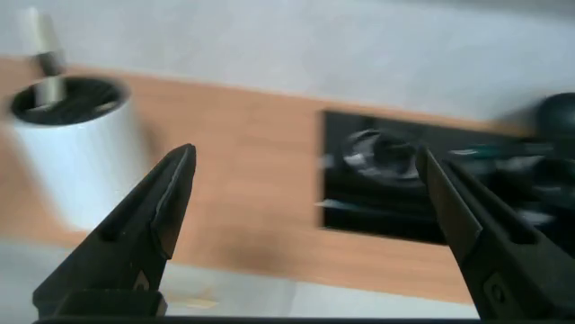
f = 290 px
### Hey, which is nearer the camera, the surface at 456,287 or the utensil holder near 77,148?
The utensil holder near 77,148 is closer.

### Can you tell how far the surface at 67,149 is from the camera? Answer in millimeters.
It's 379 millimeters away.

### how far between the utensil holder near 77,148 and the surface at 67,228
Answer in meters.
They're about 0.164 meters apart.

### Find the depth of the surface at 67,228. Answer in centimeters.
It's about 46.4 centimeters away.

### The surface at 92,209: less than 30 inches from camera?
yes

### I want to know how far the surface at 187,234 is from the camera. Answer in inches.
Somewhere near 18.8 inches.

